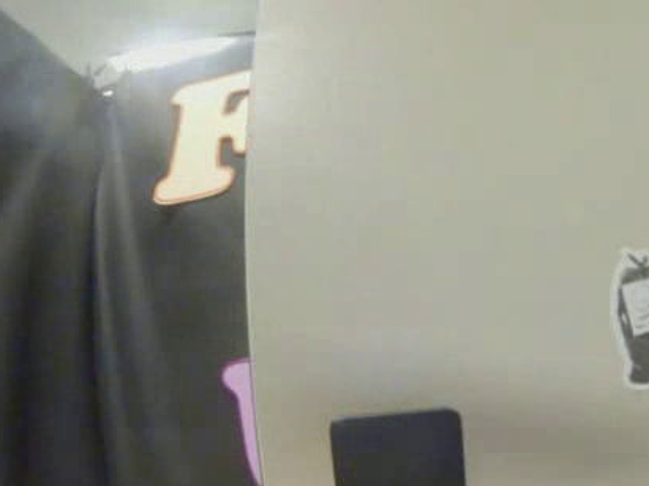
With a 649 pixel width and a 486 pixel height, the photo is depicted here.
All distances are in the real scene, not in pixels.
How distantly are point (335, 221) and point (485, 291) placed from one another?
5.6 cm

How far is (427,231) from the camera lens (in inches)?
6.76

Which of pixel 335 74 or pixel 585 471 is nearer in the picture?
pixel 585 471

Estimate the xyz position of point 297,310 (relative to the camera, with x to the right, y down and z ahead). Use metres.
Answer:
(-0.009, 0.024, 0.165)

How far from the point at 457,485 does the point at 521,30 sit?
0.670 ft

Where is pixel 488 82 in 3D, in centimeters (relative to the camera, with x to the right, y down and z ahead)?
(6.0, -7.5, 18.9)

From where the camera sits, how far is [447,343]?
160 mm

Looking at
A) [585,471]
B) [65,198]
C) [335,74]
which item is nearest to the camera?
[585,471]

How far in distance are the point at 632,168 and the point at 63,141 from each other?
995mm

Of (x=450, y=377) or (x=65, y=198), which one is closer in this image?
(x=450, y=377)

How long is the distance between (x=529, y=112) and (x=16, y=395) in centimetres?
81.1

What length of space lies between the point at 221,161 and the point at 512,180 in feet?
2.542

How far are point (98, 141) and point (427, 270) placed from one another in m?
1.040

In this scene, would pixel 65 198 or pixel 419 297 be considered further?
pixel 65 198

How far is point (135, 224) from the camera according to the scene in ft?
3.004

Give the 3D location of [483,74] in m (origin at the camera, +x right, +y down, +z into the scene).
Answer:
(0.058, -0.079, 0.190)

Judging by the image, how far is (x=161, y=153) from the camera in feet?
3.135

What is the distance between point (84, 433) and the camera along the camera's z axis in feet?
2.571

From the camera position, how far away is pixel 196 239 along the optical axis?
0.866m

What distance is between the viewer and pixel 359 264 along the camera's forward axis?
0.555 ft

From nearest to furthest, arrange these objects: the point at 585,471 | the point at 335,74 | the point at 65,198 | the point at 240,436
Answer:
the point at 585,471 → the point at 335,74 → the point at 240,436 → the point at 65,198

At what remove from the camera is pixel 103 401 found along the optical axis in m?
0.823

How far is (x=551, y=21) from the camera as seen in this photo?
199 millimetres
